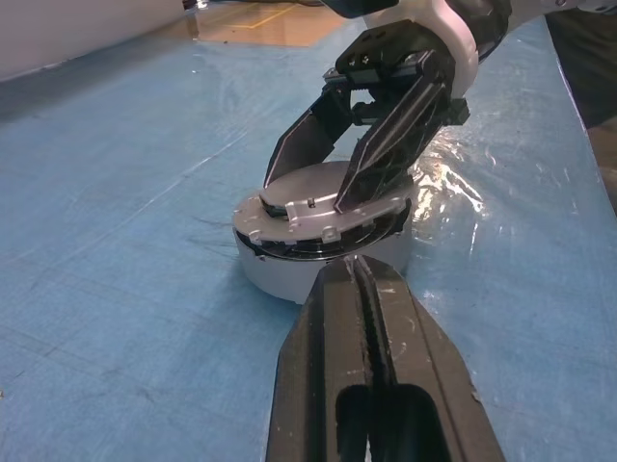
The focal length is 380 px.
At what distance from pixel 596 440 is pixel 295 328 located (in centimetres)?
14.1

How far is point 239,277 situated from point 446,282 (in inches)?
4.49

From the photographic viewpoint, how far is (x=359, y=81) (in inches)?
7.88

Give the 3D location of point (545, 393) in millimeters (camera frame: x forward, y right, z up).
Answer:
(155, 97, -66)

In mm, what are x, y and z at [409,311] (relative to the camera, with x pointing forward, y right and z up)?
(73, 19, -15)

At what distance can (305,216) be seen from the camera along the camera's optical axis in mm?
166

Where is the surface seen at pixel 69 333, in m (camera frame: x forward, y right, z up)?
(0.191, -0.122, -0.051)

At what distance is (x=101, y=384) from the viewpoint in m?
0.168

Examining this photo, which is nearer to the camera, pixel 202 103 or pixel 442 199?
pixel 442 199

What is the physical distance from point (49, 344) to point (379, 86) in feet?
0.693

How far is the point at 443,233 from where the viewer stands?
9.30 inches

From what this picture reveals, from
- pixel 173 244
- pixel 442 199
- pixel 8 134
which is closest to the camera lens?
pixel 173 244

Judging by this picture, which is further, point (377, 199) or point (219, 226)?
point (219, 226)

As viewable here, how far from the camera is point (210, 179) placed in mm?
299

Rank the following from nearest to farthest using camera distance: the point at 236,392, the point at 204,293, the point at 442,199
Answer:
the point at 236,392 < the point at 204,293 < the point at 442,199

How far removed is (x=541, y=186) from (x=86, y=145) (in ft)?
1.288

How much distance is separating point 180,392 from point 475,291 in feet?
0.501

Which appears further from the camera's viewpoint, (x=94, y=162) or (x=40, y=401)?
(x=94, y=162)

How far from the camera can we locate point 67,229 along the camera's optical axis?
25.8 centimetres

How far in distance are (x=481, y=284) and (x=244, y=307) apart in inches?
4.98

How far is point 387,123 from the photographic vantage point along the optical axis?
16.2 centimetres

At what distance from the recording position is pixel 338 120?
22.3cm

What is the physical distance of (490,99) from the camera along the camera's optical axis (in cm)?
40.0
